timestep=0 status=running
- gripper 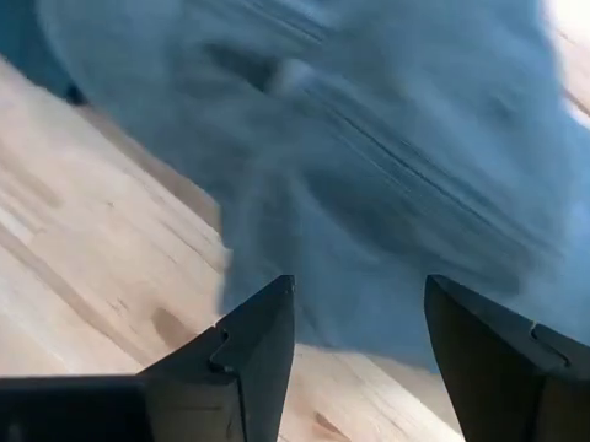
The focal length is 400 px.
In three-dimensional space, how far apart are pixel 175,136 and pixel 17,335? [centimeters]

17.2

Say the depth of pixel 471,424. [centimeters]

7.7

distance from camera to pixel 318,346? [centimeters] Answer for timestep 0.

22.9

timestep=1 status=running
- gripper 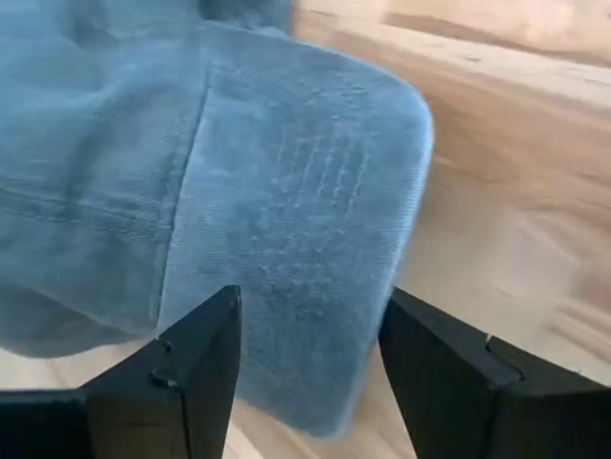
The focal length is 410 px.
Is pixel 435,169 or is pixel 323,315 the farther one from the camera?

pixel 435,169

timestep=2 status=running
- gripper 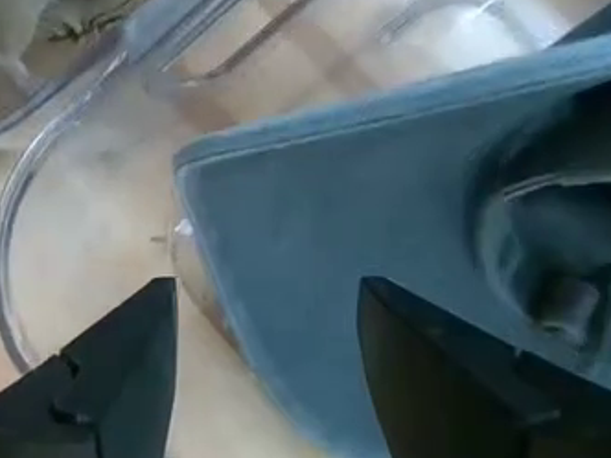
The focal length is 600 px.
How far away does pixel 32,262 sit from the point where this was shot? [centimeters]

19.6

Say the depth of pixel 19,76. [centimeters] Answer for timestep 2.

19.1

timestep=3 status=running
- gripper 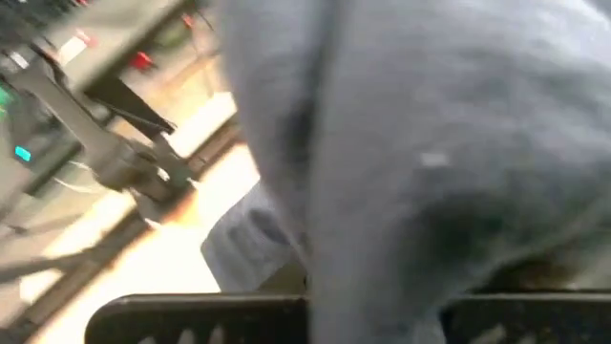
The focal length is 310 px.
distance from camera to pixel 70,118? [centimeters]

53.3

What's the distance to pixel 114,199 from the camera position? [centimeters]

69.6

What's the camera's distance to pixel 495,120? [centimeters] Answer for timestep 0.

19.2

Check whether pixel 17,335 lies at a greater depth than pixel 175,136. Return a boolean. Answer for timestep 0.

true

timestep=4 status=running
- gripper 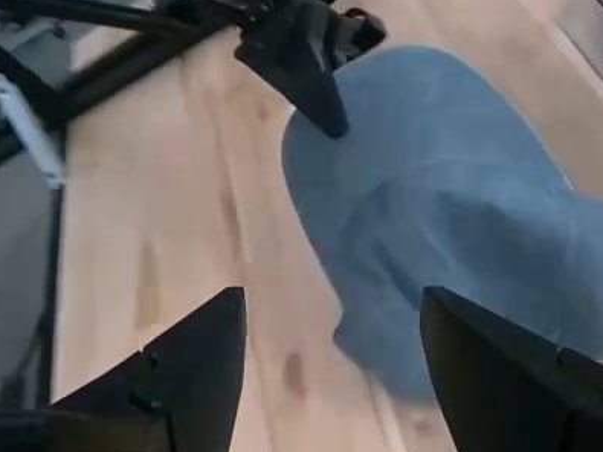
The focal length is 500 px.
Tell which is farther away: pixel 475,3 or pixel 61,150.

pixel 61,150

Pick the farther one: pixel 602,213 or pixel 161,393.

pixel 602,213

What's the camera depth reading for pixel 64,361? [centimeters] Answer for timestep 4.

48.8

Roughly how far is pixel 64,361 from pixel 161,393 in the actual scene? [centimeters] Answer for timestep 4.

49.4

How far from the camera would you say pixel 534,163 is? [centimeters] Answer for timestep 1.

13.0

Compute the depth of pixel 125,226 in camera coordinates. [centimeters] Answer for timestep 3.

60.4

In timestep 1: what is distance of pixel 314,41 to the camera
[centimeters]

18.5

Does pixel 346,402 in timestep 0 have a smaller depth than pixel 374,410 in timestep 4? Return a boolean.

true

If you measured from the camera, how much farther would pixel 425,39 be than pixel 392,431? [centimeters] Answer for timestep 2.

11.1

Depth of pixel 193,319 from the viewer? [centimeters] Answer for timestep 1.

8.1

